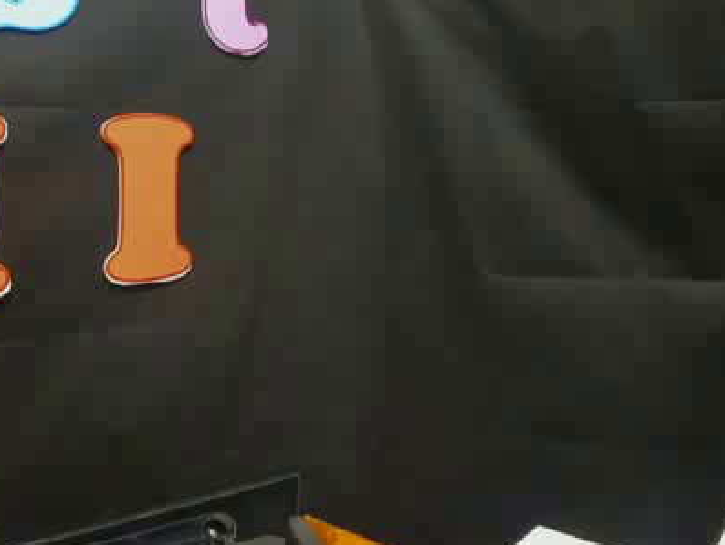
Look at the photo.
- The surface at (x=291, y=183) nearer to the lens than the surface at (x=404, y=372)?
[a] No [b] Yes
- [b]
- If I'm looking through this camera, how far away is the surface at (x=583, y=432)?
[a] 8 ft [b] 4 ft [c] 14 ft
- [b]
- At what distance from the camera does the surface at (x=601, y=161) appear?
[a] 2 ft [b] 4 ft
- [b]
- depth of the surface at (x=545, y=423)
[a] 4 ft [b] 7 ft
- [a]
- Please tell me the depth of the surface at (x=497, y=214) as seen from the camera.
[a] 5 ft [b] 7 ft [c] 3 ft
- [a]
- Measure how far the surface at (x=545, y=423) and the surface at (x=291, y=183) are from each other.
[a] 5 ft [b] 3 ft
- [b]
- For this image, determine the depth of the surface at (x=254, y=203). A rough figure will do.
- 4 ft
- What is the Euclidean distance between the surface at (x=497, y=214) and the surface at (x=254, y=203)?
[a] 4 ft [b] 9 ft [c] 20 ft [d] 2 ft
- [d]
